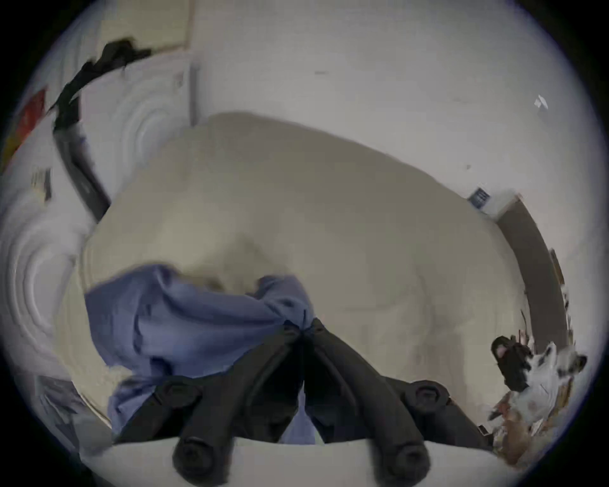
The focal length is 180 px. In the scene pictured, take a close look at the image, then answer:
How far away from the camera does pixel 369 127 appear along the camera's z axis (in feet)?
2.40

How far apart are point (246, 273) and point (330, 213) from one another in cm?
24.3

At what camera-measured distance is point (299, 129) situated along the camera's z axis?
2.296 feet

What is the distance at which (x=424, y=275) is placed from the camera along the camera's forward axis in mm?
404

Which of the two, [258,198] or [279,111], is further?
[279,111]

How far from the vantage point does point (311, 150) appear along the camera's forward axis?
0.60 m

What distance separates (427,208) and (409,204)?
4.48 inches

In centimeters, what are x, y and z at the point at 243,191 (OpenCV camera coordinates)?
(-14.5, -12.7, 40.2)

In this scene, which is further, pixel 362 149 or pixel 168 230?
pixel 362 149

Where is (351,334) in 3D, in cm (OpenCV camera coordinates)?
(8.3, 16.1, 28.8)

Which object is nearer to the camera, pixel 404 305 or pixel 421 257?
pixel 404 305

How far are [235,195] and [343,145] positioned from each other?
56.6 centimetres

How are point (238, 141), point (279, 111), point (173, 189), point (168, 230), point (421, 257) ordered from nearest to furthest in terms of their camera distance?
point (168, 230) → point (173, 189) → point (421, 257) → point (238, 141) → point (279, 111)

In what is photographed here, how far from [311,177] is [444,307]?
52.1 cm

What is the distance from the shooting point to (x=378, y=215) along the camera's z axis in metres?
0.48

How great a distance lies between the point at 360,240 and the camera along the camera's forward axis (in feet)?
1.33

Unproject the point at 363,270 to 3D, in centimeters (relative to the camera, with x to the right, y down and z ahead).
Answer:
(12.3, 5.5, 36.4)

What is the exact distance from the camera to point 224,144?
1.636 ft

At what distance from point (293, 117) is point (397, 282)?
85.7cm

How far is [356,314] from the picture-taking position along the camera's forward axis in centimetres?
31.0

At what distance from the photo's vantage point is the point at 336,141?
2.351 ft

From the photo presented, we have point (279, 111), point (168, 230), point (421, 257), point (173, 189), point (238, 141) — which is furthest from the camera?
point (279, 111)

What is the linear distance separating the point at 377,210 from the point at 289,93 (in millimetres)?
695
